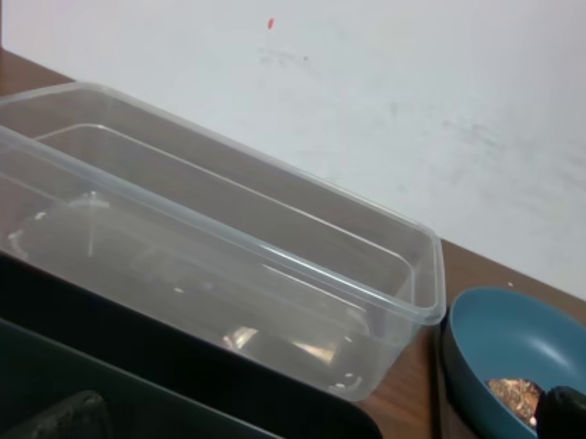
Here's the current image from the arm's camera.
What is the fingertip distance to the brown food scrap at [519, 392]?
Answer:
Approx. 31.1 cm
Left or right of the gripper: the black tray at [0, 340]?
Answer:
Left
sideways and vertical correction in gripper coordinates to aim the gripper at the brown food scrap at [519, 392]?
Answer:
15.3 cm right and 18.2 cm down
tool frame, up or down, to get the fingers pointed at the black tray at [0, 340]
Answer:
Down
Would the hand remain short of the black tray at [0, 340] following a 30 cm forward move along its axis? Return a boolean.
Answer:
False
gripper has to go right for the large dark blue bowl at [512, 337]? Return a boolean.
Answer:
True
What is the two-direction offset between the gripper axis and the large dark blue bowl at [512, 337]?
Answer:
18.2 cm right and 19.5 cm down
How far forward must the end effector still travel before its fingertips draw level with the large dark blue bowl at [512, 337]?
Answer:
Approx. 28.8 cm
